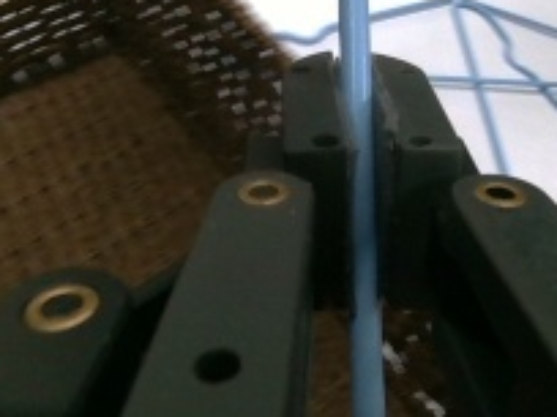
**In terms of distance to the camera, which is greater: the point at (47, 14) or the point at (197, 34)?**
The point at (47, 14)

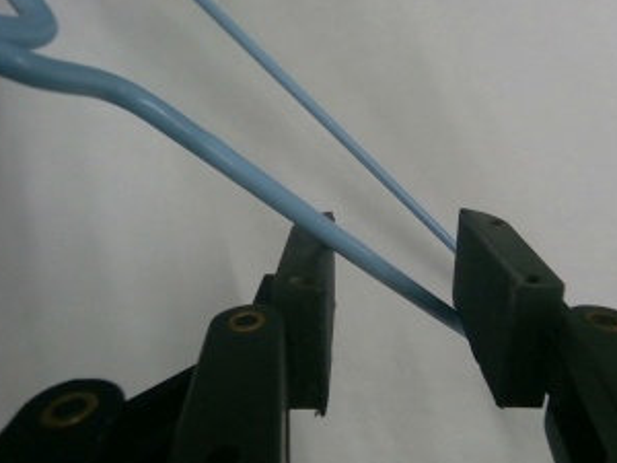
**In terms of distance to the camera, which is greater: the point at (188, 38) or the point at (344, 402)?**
The point at (188, 38)

